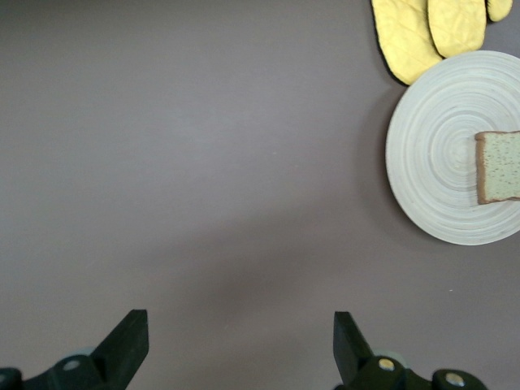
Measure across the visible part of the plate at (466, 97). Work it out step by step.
True span ≈ 28.9 cm
Edge pixels: (452, 57), (452, 242)
Apparent span = 242 − 57 = 185 px
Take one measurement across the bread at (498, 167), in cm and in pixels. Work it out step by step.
True span ≈ 11.0 cm
Edge pixels: (497, 131), (499, 200)
Apparent span = √((499 − 497)² + (200 − 131)²) = 69 px
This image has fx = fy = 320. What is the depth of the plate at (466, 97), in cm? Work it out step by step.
Depth = focal length × true span ÷ apparent span = 320 × 28.9 ÷ 185 = 50.0 cm
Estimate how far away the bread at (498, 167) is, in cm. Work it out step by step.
Depth = focal length × true span ÷ apparent span = 320 × 11.0 ÷ 69 = 51.0 cm
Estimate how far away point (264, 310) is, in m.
0.51
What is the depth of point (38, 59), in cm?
44.2
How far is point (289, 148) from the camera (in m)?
0.49
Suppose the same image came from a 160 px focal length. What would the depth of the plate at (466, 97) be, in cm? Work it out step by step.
Depth = focal length × true span ÷ apparent span = 160 × 28.9 ÷ 185 = 25.0 cm
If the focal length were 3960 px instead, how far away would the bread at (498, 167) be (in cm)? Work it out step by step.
Depth = focal length × true span ÷ apparent span = 3960 × 11.0 ÷ 69 = 631.3 cm
